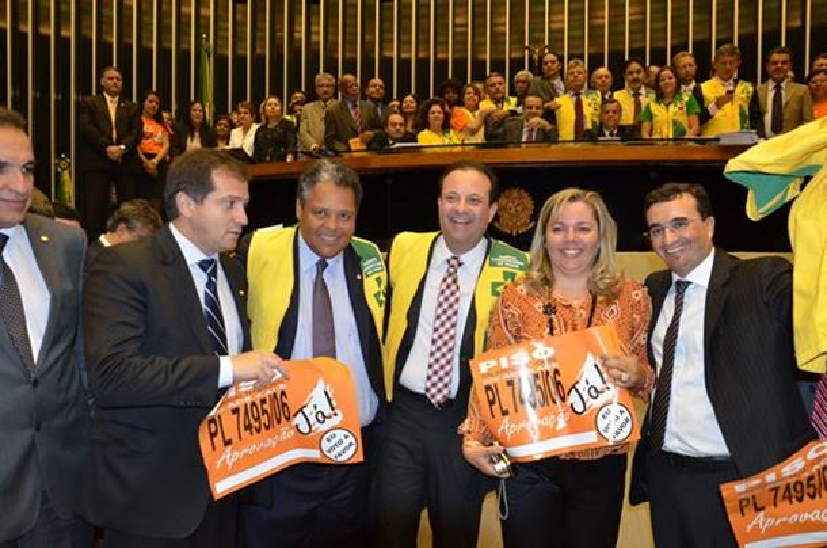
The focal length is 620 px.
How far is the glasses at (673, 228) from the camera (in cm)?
172.3
